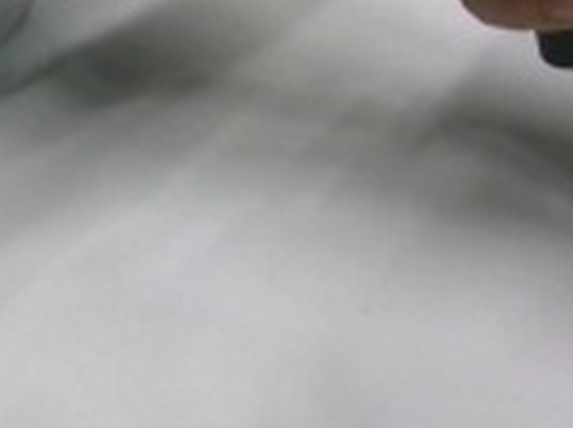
estimated depth of the spot at [235, 408]: 21.0 centimetres
distance camera to the spot at [150, 332]: 21.9 centimetres
farthest of the spot at [40, 247] and the spot at [65, 14]: The spot at [65, 14]
